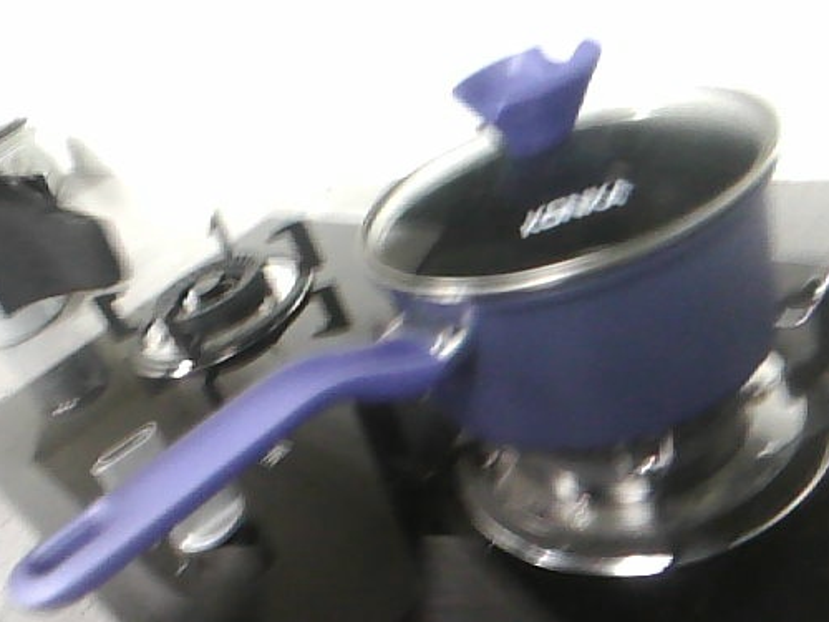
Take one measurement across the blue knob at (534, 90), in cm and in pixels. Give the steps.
Physical span ≈ 3.7 cm
Endpoints: (520, 53), (556, 144)
Apparent span = √((556 − 520)² + (144 − 53)²) = 98 px
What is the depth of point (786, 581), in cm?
32.1
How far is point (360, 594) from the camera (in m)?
0.402
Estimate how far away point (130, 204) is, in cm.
125.8
